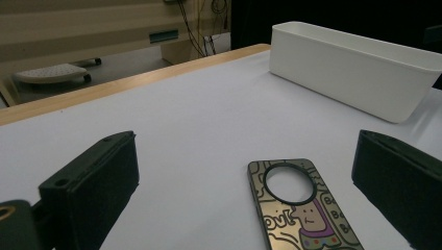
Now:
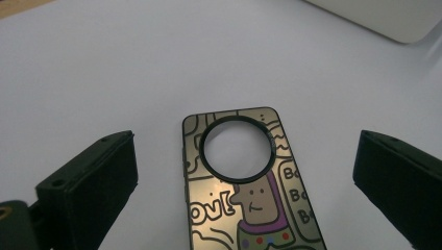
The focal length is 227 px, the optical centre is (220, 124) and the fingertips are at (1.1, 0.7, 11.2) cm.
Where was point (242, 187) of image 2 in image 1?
[297, 207]
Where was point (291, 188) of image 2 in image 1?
[331, 210]
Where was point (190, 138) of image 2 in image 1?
[255, 175]
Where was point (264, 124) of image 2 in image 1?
[305, 169]
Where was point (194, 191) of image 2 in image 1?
[264, 208]
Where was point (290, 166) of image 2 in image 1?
[328, 196]
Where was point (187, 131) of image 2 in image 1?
[252, 171]
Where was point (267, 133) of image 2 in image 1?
[308, 175]
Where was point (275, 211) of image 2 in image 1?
[323, 224]
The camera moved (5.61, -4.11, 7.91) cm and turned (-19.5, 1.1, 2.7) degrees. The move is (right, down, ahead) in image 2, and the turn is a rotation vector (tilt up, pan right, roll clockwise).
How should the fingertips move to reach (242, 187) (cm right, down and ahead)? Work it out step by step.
Same point in image 1: (297, 207)
Lens distortion: small
Without the rotation = (297, 207) rotated by (19.5, -1.1, -2.7) degrees = (290, 123)
Parallax in y = 123 − 187 = -64 px
Pixels from centre = 123 − 124 = -1 px
Depth = (focal length × move down − pixels from centre × move ahead) / parallax = (227 × (-4.11) − (-1) × 7.91) / (-64) = (-932.97 − (-7.91)) / (-64) = -925.06 / (-64) = 14.5 cm
Right of the camera = (x − centre x) × depth / focal length = (242 − 220) × 14.5 / 227 = 1.4 cm
Down from the camera = (y − centre y) × depth / focal length = (187 − 124) × 14.5 / 227 = 4.0 cm
From the fingertips = (right, down, depth) − fingertips = (1.4, 4.0, 14.5) − (1.1, 0.7, 11.2) = (0.3, 3.3, 3.3) cm
Between the fingers? no
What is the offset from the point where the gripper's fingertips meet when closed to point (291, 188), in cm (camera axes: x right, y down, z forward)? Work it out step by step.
Same point in image 1: (331, 210)
Lens distortion: small
Without the rotation = (331, 210) rotated by (19.5, -1.1, -2.7) degrees = (321, 124)
Parallax in y = 124 − 188 = -64 px
Pixels from centre = 124 − 124 = 0 px
Depth = (focal length × move down − pixels from centre × move ahead) / parallax = (227 × (-4.11) − 0 × 7.91) / (-64) = (-932.97 − 0) / (-64) = -932.97 / (-64) = 14.6 cm
Right of the camera = (x − centre x) × depth / focal length = (291 − 220) × 14.6 / 227 = 4.6 cm
Down from the camera = (y − centre y) × depth / focal length = (188 − 124) × 14.6 / 227 = 4.1 cm
From the fingertips = (right, down, depth) − fingertips = (4.6, 4.1, 14.6) − (1.1, 0.7, 11.2) = (3.5, 3.4, 3.4) cm
Between the fingers? no
